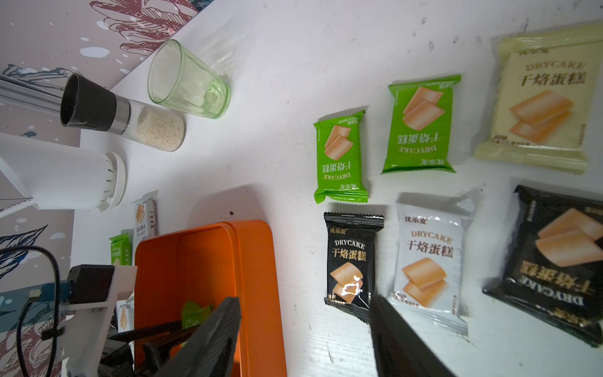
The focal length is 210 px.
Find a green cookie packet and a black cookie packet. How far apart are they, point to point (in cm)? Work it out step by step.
Green cookie packet: pixel (421, 118), depth ≈ 17.2 cm
Black cookie packet: pixel (352, 229), depth ≈ 19.0 cm
Gap in the image plane ≈ 10.2 cm
Depth gap = 19.0 - 17.2 = 1.8 cm
Distance = √(gap in the image plane² + depth gap²) = √(10.2² + 1.8²) = 10.4 cm
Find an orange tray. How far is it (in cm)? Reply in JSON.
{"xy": [212, 262], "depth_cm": 28.8}
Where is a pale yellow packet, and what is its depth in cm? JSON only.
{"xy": [551, 62], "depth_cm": 13.9}
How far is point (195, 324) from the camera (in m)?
0.274
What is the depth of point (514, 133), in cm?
14.4
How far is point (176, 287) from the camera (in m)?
0.314
